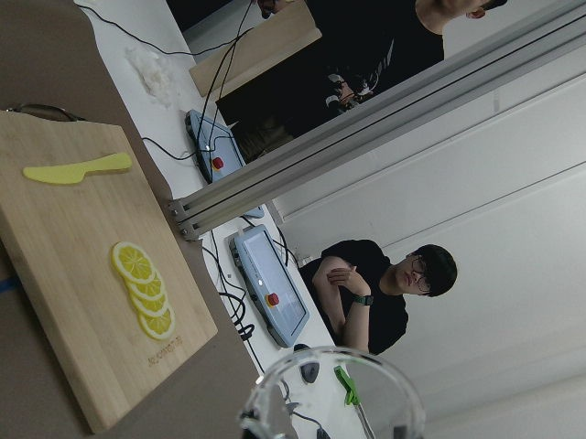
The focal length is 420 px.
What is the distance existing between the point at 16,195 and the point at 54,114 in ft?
0.504

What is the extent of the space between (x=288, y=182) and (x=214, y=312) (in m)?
0.228

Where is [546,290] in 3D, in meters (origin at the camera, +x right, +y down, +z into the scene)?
(1.405, 0.404, 2.355)

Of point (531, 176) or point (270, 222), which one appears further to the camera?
point (531, 176)

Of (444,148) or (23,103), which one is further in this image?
(444,148)

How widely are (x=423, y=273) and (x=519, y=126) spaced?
1.164m

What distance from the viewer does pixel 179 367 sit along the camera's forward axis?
1.641 ft

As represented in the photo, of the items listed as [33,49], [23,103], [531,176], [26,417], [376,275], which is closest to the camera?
[26,417]

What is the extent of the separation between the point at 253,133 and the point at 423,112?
1.134 m

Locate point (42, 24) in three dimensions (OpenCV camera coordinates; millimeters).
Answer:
(-341, -264, 572)

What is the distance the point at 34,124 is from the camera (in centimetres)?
45.8

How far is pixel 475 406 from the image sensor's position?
2233 millimetres

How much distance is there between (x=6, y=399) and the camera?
334 mm

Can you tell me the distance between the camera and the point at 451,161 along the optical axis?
2345mm

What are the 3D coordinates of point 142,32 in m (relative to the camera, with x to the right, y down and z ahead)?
(-0.391, -0.479, 1.090)

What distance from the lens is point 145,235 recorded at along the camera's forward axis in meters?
0.548

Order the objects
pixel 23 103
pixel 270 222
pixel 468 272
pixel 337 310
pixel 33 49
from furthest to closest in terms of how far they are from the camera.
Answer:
pixel 468 272, pixel 337 310, pixel 270 222, pixel 33 49, pixel 23 103

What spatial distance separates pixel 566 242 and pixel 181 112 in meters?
2.170

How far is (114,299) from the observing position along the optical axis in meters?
0.456

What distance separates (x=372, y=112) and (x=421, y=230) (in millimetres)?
2011

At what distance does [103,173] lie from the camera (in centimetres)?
52.7

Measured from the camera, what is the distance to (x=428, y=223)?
2435 mm

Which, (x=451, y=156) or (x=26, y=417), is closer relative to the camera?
(x=26, y=417)
